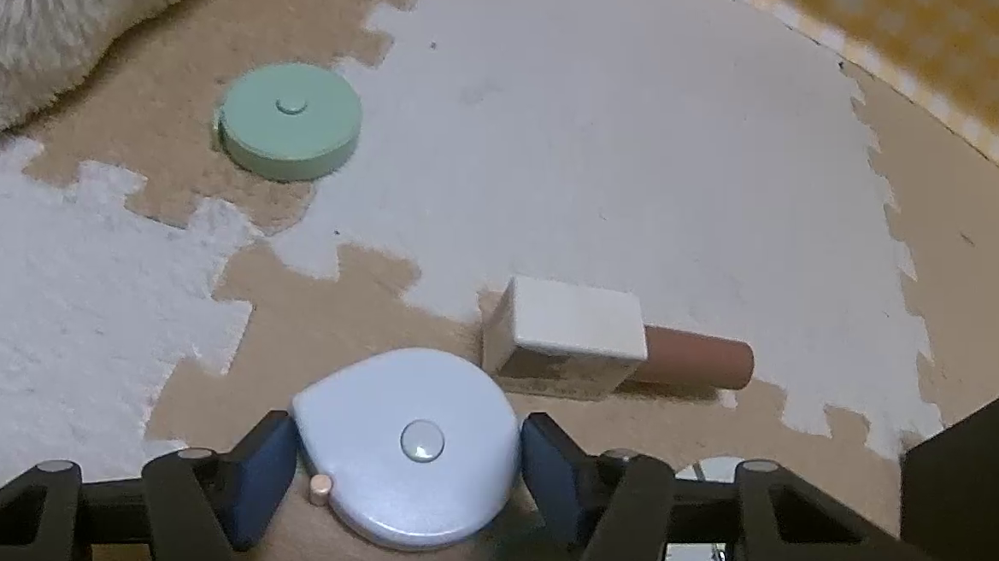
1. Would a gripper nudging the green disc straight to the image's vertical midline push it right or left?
right
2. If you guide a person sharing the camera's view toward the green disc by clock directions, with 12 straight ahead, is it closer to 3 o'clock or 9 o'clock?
9 o'clock
